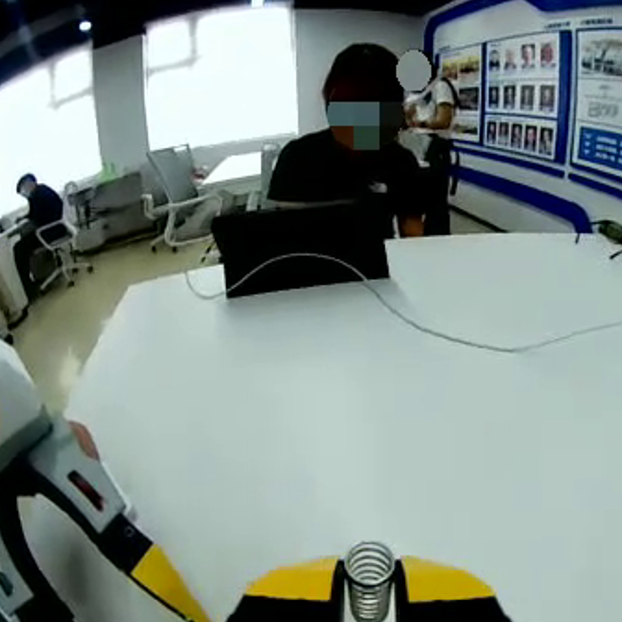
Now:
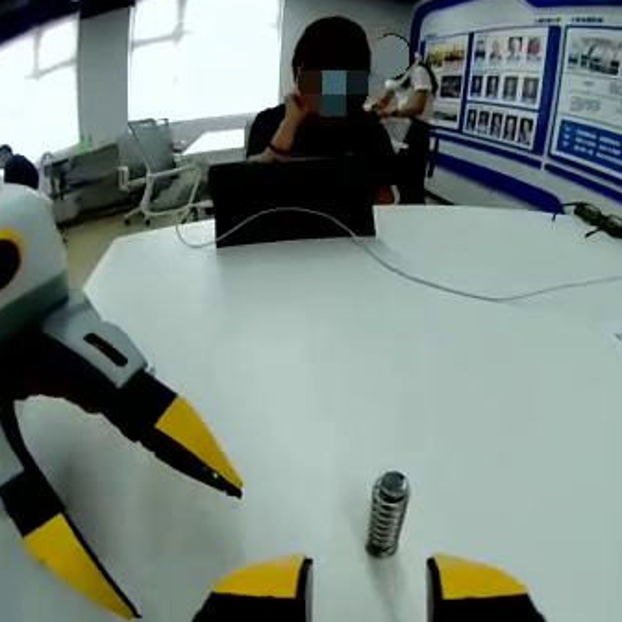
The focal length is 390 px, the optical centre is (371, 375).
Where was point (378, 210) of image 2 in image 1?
[391, 246]
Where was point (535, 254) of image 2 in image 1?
[557, 287]
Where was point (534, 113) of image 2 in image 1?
[553, 122]
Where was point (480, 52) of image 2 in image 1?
[494, 62]
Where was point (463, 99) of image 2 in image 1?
[482, 110]
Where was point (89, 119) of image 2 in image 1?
[111, 147]
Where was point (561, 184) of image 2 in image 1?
[586, 193]
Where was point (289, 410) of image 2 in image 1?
[289, 492]
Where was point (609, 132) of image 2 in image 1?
out of view
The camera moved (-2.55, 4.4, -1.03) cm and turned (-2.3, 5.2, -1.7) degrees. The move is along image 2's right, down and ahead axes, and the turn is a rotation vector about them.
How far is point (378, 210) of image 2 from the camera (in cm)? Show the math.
Same point in image 1: (391, 246)
Lens distortion: too large to triangulate
Estimated depth ≈ 65.6 cm
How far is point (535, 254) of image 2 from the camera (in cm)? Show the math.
Same point in image 1: (557, 287)
Lens distortion: too large to triangulate
Estimated depth ≈ 54.8 cm
